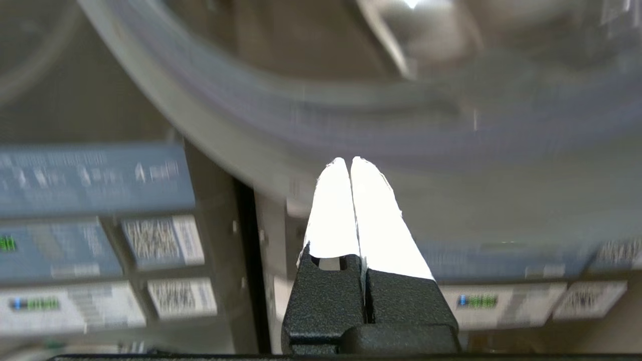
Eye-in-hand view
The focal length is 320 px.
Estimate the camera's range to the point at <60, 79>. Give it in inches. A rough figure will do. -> 13
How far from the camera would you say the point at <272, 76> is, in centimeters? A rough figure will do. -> 35
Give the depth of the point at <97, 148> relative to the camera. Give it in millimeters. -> 384
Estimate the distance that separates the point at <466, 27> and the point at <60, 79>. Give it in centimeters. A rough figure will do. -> 42
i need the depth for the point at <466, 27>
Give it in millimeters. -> 316
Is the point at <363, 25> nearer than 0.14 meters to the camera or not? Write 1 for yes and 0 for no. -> 0
